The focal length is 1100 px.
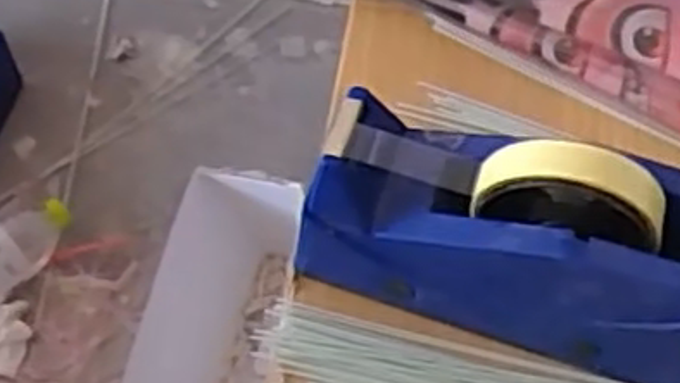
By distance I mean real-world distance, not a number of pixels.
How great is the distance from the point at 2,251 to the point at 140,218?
156 millimetres

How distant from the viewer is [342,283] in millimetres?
551

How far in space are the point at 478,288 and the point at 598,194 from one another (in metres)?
0.076

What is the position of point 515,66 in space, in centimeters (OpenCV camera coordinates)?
(9.8, -7.0, 62.5)

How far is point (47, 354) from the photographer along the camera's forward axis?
3.470 feet

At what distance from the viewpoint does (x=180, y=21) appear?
1.259m

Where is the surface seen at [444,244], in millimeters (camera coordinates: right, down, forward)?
(46, 23, 492)

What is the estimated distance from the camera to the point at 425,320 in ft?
1.795

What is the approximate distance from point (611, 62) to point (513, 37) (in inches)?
2.18

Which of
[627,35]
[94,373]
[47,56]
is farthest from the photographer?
[47,56]

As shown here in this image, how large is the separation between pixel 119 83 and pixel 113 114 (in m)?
0.039

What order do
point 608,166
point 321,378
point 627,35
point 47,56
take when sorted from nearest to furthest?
1. point 608,166
2. point 321,378
3. point 627,35
4. point 47,56

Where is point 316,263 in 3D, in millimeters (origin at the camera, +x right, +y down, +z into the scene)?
(-11, 35, 540)

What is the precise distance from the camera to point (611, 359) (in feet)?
1.711

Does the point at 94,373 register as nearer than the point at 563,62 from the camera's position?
No

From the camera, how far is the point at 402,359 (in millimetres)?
537

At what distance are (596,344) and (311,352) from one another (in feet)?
0.443

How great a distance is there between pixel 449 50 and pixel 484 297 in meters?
0.177

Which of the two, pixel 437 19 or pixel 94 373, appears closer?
pixel 437 19

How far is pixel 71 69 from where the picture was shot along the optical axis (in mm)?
1227

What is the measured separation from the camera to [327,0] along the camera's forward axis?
1283 millimetres

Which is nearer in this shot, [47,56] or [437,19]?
[437,19]

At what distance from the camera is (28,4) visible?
125.1 cm
